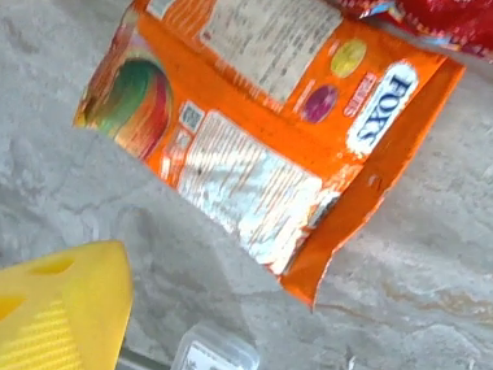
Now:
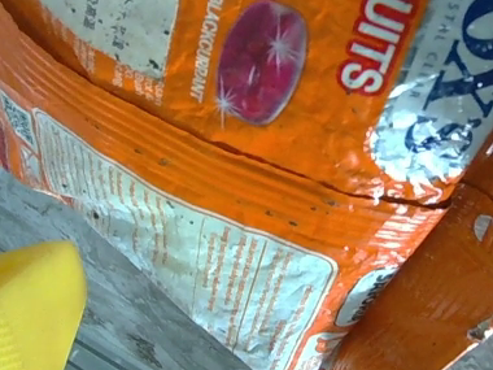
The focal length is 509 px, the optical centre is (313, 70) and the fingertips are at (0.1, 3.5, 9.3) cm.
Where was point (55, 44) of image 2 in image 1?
[239, 87]
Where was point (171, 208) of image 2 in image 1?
[266, 154]
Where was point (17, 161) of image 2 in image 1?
[167, 142]
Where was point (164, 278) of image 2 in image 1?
[236, 198]
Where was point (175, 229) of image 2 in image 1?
[261, 166]
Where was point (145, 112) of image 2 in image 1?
[272, 114]
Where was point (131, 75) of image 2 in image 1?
[272, 102]
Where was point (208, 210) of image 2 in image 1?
[281, 155]
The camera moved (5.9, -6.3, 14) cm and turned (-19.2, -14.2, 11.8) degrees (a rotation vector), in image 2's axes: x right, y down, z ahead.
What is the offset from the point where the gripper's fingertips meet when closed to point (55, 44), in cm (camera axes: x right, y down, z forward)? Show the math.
In image 1: (239, 87)
Lens distortion: small
With the camera's turn undone = (239, 87) rotated by (19.2, 14.2, -11.8) degrees = (353, -85)
Disparity in x = 353 - 55 = 298 px
Pixels from centre = 353 - 313 = 40 px
Depth = (focal length × move right - pixels from centre × move ahead) / disparity = (509 × 5.9 - 40 × 14) / 298 = (3003.1 - 560) / 298 = 2443.1 / 298 = 8.2 cm
Right of the camera = (x - centre x) × depth / focal length = (55 - 313) × 8.2 / 509 = -4.2 cm
Down from the camera = (y - centre y) × depth / focal length = (44 - 70) × 8.2 / 509 = -0.4 cm
From the fingertips = (right, down, depth) - fingertips = (-4.2, -0.4, 8.2) - (0.1, 3.5, 9.3) = (-4.3, -3.9, -1.1) cm
If I closed now, would that point be between the fingertips? no
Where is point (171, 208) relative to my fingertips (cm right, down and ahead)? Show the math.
In image 1: (266, 154)
Lens distortion: small
With the camera's turn undone = (266, 154) rotated by (19.2, 14.2, -11.8) degrees = (394, -23)
Disparity in y = -23 - 208 = -231 px
Pixels from centre = -23 - 70 = -93 px
Depth = (focal length × move down - pixels from centre × move ahead) / disparity = (509 × (-6.3) - (-93) × 14) / (-231) = (-3206.7 - (-1302)) / (-231) = -1904.7 / (-231) = 8.2 cm
Right of the camera = (x - centre x) × depth / focal length = (171 - 313) × 8.2 / 509 = -2.3 cm
Down from the camera = (y - centre y) × depth / focal length = (208 - 70) × 8.2 / 509 = 2.2 cm
From the fingertips = (right, down, depth) - fingertips = (-2.3, 2.2, 8.2) - (0.1, 3.5, 9.3) = (-2.4, -1.3, -1.1) cm
If I closed now, would that point be between the fingertips? maybe
